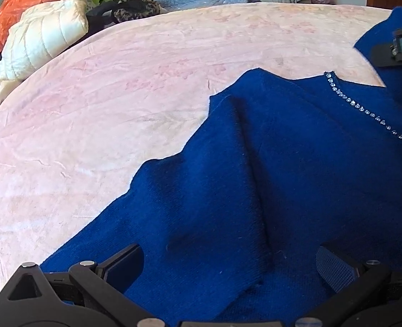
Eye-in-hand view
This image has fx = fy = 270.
distance camera to the pink bedspread at (97, 94) (inches): 15
the royal-blue knit sweater at (305, 165) compared to pixel (278, 1), nearer: royal-blue knit sweater at (305, 165)
camera range to the white quilted pillow at (42, 39) (inches): 24
pixel (113, 63) distance from viewpoint (inches): 18
pixel (204, 185) depth estimate (inches): 7
pixel (111, 15) camera range (inches): 29
distance between the pink bedspread at (97, 94) and the white quilted pillow at (42, 39) (inches): 18
